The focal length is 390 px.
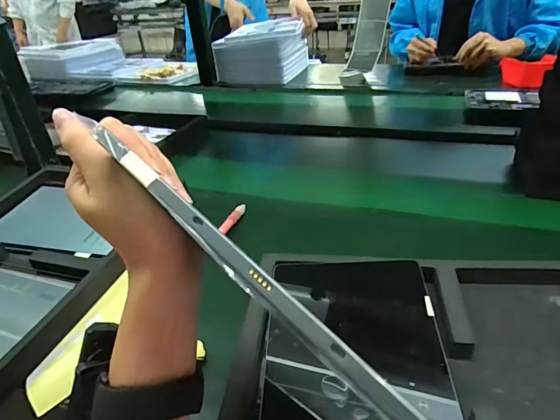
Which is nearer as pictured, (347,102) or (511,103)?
(511,103)

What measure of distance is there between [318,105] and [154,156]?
118.3cm

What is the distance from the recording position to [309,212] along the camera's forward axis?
2.006 feet

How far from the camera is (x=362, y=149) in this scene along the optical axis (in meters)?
1.273

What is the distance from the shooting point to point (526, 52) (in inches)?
51.05

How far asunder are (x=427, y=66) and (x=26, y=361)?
4.648 ft

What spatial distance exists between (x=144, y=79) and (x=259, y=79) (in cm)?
46.6

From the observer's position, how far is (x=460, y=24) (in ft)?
4.667

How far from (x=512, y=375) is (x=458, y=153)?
0.881 metres

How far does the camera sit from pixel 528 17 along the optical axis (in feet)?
4.448

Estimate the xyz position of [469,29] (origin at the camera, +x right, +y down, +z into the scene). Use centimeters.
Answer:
(68.4, -65.1, 141.5)

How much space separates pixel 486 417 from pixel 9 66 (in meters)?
0.840

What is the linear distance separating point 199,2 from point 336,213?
3.314ft

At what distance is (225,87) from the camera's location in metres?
1.309

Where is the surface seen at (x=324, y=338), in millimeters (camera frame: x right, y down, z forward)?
(16, 46, 140)

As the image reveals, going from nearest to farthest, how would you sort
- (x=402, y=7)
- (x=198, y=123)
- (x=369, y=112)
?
(x=198, y=123) < (x=369, y=112) < (x=402, y=7)

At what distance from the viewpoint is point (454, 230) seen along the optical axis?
557 millimetres

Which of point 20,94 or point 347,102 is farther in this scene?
point 347,102

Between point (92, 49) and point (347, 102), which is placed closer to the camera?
point (347, 102)

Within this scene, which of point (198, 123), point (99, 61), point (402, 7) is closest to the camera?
point (198, 123)

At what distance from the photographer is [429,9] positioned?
1459mm

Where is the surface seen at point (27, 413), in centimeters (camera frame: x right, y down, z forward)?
(-25.0, 20.2, 38.9)

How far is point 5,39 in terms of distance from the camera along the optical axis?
0.669 meters
